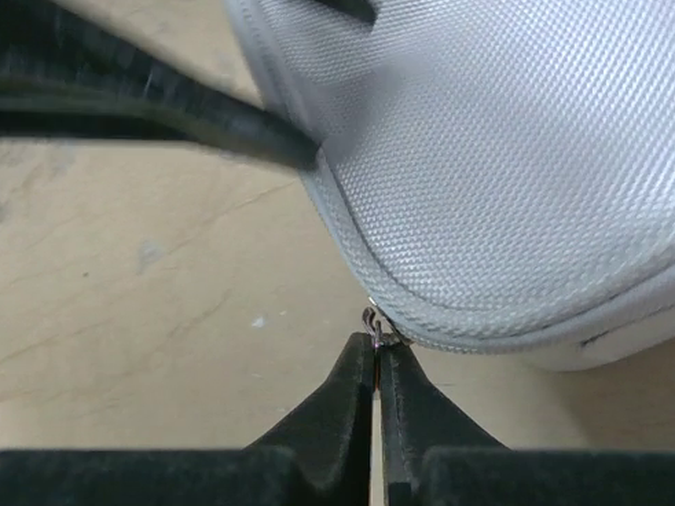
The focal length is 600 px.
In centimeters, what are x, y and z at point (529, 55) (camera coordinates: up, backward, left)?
(4.2, -12.5, -4.1)

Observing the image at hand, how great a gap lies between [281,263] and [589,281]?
0.575ft

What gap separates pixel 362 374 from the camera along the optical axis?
111mm

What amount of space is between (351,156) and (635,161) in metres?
0.062

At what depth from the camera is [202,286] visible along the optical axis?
28.5 centimetres

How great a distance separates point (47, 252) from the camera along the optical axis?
0.359 metres

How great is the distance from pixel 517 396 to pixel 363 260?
3.86 inches

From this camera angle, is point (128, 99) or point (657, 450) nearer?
point (128, 99)

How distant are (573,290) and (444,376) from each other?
0.114m

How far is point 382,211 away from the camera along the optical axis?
131 millimetres

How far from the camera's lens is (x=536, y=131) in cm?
11.9

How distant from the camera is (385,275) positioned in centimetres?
12.4

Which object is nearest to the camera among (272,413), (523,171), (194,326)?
(523,171)

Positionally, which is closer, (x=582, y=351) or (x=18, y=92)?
(x=18, y=92)

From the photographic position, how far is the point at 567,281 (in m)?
0.105

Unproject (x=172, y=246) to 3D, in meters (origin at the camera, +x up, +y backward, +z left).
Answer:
(0.003, -0.303, 0.081)

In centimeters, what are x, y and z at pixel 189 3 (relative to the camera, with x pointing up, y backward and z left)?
(13.8, -34.3, 8.1)

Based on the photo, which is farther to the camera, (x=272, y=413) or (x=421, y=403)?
(x=272, y=413)

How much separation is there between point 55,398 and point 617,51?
0.314m

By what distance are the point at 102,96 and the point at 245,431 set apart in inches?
7.15

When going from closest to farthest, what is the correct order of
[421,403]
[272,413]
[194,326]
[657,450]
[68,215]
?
[421,403] → [657,450] → [272,413] → [194,326] → [68,215]

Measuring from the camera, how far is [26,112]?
12.5cm

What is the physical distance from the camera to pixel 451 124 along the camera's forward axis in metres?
0.130
